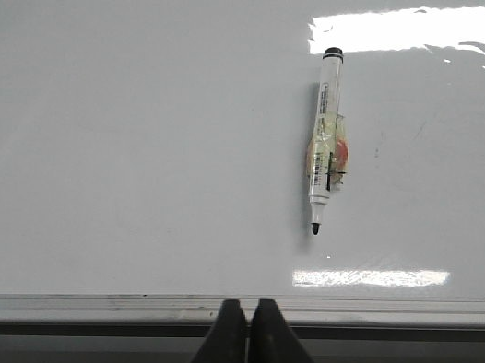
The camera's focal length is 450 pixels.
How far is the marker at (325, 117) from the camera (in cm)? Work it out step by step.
Real size ≈ 14.2 cm
Edges: (314, 233), (333, 48)
Size in the image = √((333 - 314)² + (233 - 48)²) = 186 px
Depth = focal length × real size / size in the image = 450 × 14.2 / 186 = 34.4 cm
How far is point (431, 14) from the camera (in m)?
0.370
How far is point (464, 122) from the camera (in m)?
0.346
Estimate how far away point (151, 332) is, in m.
0.320
